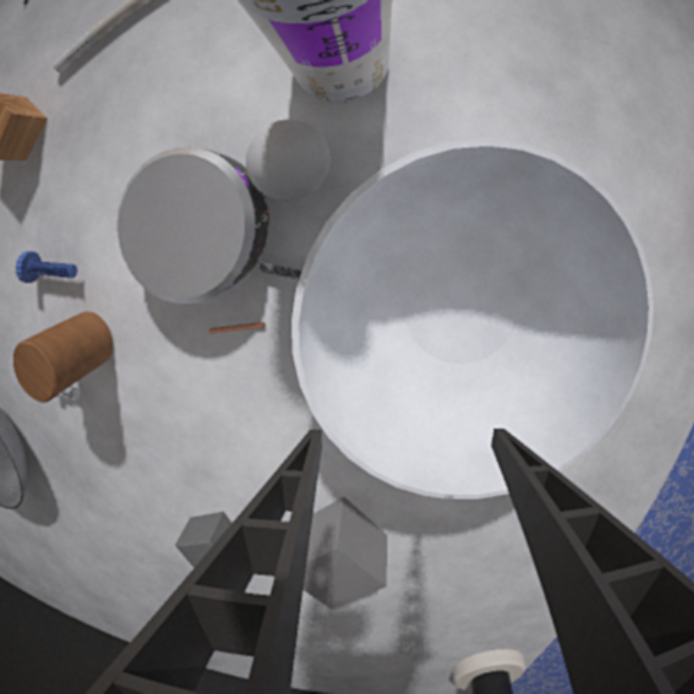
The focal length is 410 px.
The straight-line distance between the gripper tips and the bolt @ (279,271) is 0.131m.
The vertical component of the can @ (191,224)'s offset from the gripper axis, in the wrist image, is 0.069m up.
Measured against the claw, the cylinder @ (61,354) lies left.
